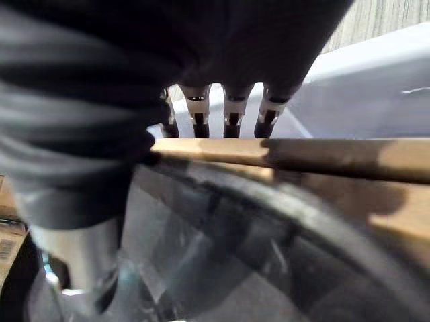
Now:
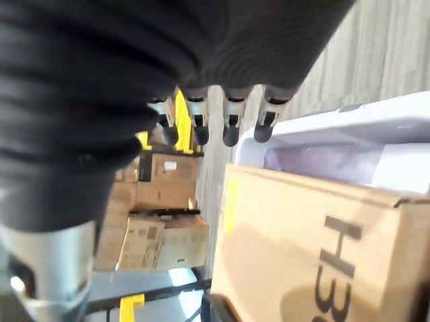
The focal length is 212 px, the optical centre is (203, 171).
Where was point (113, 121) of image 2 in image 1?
on the gripper
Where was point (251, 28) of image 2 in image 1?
on the gripper
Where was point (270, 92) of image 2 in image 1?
on the gripper
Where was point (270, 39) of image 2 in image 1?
on the gripper
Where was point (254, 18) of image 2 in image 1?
on the gripper
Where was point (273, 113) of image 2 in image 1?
on the gripper
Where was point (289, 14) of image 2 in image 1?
on the gripper
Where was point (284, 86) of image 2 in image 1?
on the gripper
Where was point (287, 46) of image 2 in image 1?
on the gripper
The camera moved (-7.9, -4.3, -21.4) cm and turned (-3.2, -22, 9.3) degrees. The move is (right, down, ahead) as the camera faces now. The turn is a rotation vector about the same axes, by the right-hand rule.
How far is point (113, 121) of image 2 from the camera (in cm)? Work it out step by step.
Same point in image 1: it moves with the camera, so can't triangulate
Depth by eye ≈ 6.0 cm
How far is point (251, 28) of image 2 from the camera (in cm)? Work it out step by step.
Same point in image 1: it moves with the camera, so can't triangulate
Depth by eye ≈ 6.4 cm
